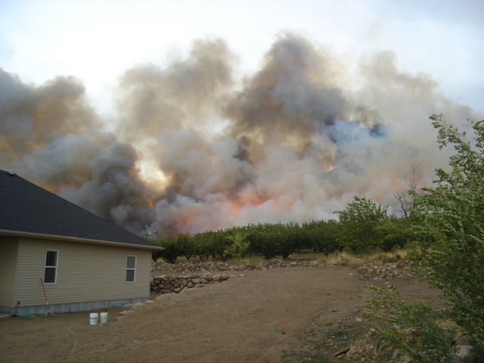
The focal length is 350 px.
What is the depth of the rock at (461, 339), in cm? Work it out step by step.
Edge pixels: (455, 339), (470, 339)
Real span: about 23.4 cm
Apparent span = 470 - 455 = 15 px
Distance = focal length * real span / apparent span = 350 * 23.4 / 15 = 546.0 cm
